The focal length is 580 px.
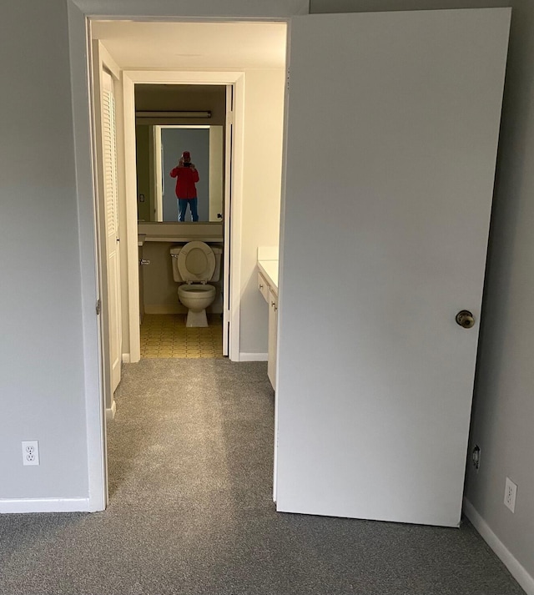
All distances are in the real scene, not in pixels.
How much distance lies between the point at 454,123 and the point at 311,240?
68cm

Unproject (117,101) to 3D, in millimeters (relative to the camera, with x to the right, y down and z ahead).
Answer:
(-1056, -1383, 4074)

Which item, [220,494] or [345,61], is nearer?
[345,61]

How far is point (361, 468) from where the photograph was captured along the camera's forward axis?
8.01 ft

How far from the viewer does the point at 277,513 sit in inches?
99.7

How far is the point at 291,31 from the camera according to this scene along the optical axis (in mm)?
2162

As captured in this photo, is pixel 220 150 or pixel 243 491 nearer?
pixel 243 491

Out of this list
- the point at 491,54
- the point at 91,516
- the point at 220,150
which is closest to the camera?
the point at 491,54

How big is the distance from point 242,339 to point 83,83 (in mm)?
2668

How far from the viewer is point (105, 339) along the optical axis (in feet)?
11.0

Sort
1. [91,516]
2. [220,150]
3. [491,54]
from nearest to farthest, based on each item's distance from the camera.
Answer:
[491,54] → [91,516] → [220,150]

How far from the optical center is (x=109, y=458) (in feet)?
9.81

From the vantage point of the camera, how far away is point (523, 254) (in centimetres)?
212

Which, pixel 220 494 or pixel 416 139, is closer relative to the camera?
pixel 416 139

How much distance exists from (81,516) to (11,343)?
0.80 metres

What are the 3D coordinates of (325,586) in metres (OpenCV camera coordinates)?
(0.21, 1.04, 2.09)

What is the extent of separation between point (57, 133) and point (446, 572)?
2.23 m

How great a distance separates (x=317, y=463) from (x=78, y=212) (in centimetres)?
143

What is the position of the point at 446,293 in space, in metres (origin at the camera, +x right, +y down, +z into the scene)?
(0.71, -0.02, 2.27)

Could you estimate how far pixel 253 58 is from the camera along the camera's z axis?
12.4 ft

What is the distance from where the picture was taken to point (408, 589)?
2076 mm

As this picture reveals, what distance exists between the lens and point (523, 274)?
6.95 feet

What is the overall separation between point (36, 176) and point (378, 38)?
4.58 feet
